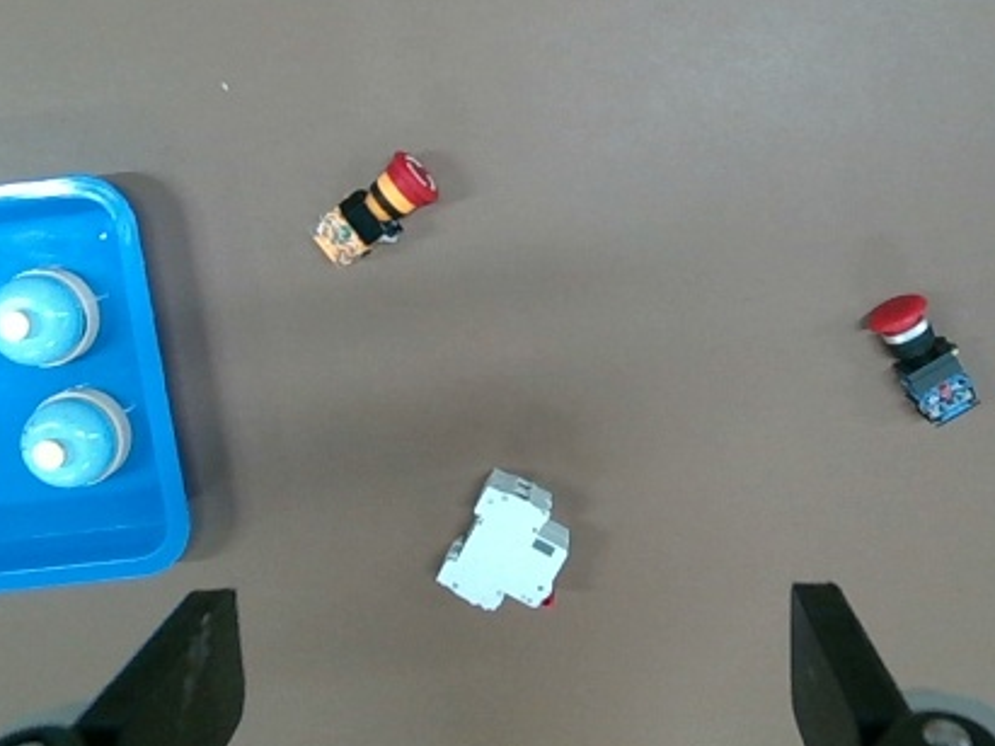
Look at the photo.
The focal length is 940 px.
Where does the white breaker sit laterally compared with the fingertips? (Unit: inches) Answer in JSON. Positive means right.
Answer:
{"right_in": -1.2}
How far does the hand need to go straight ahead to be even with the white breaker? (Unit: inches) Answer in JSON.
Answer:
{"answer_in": 16.3}
